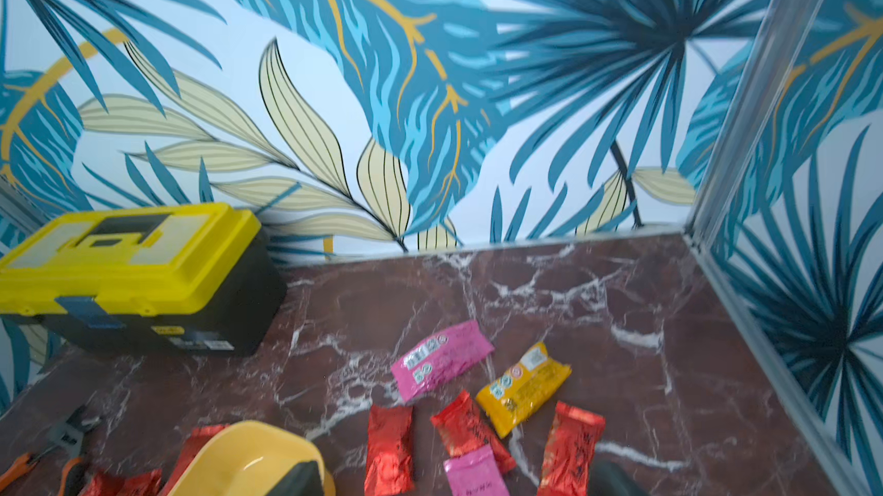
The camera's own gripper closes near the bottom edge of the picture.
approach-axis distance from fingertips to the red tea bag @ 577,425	18 cm
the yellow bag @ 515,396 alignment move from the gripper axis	right 6 cm, down 17 cm
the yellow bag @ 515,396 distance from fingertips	28 cm
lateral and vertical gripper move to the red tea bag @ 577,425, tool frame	right 12 cm, down 18 cm
